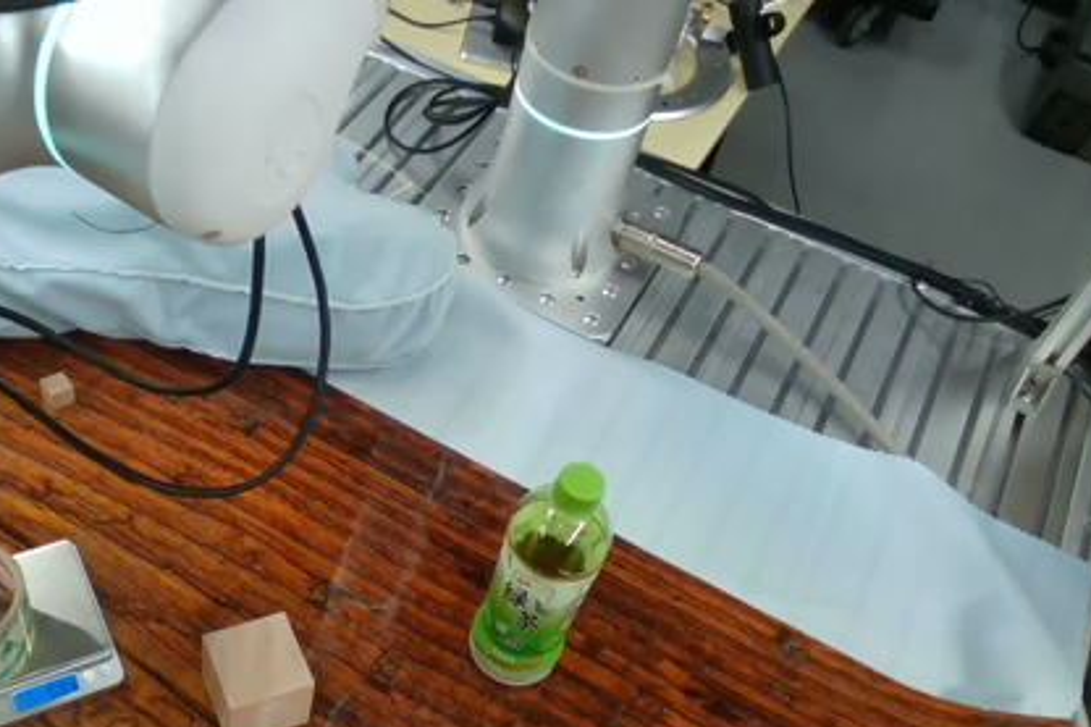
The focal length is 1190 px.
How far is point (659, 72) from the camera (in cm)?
98.5
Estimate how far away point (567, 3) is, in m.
0.948
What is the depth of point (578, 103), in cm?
99.4
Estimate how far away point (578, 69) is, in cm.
97.2
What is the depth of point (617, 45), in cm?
94.8
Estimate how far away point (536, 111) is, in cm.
102.5
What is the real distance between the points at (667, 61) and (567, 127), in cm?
9.5
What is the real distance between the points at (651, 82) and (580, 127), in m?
0.067
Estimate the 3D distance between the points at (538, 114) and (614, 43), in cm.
9.8
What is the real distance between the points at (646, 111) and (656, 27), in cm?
8.9
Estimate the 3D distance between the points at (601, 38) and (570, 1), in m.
0.038
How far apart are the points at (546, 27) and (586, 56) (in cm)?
4.4
